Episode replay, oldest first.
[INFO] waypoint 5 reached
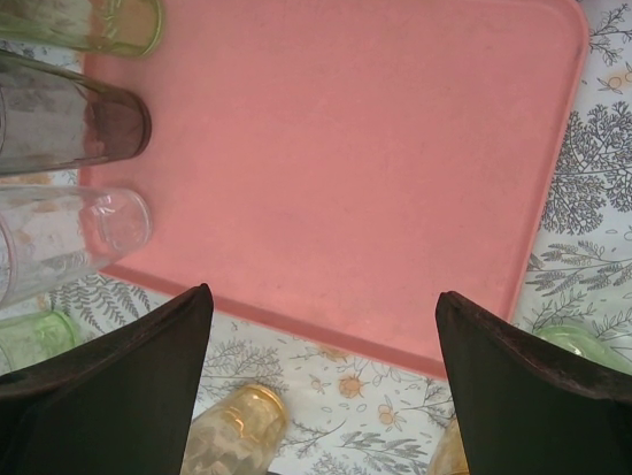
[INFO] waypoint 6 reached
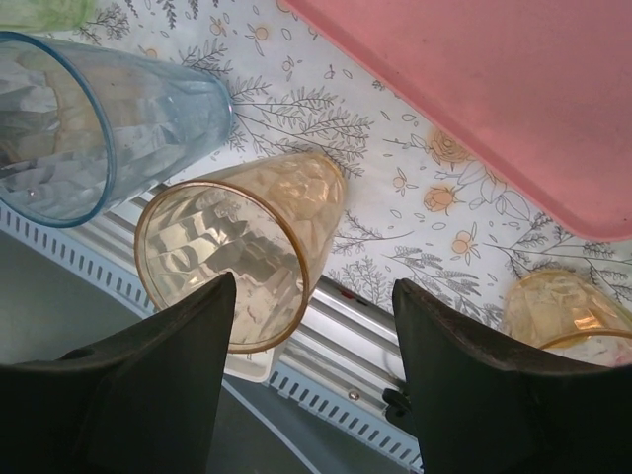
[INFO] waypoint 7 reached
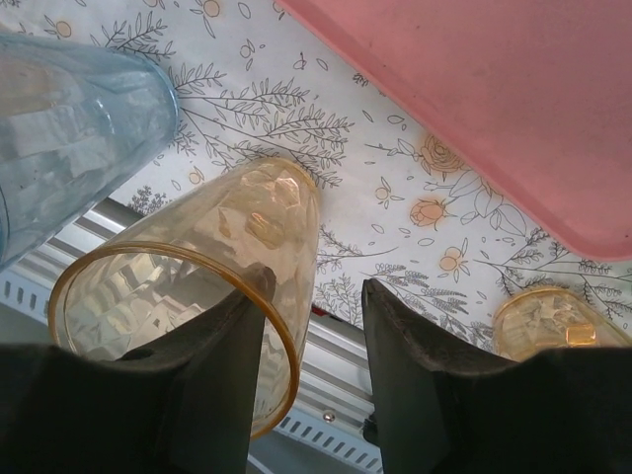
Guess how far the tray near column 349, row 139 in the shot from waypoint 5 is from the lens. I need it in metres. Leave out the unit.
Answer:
0.332
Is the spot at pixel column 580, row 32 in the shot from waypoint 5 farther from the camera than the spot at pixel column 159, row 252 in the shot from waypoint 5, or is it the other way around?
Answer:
spot at pixel column 159, row 252 in the shot from waypoint 5
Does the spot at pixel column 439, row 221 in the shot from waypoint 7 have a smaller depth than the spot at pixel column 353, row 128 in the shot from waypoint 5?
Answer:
yes
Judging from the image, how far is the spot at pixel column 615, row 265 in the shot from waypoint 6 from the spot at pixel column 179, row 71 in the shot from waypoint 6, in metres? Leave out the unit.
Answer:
0.304
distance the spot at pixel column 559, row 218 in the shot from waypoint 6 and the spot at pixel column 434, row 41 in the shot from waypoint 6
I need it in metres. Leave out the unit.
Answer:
0.132
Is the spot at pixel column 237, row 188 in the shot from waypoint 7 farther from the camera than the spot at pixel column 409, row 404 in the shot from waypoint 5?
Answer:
no
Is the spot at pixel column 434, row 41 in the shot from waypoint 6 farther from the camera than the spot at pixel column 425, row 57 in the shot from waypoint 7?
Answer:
yes
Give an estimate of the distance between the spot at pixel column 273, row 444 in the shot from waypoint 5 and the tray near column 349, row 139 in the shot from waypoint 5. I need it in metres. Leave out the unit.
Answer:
0.247
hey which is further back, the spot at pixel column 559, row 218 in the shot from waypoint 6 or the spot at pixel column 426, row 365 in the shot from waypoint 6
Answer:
spot at pixel column 559, row 218 in the shot from waypoint 6
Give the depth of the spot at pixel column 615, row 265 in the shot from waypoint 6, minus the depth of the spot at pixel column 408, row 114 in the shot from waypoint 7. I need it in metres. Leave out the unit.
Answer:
0.043
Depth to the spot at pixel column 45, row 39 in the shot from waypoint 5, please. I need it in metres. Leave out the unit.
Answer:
0.289
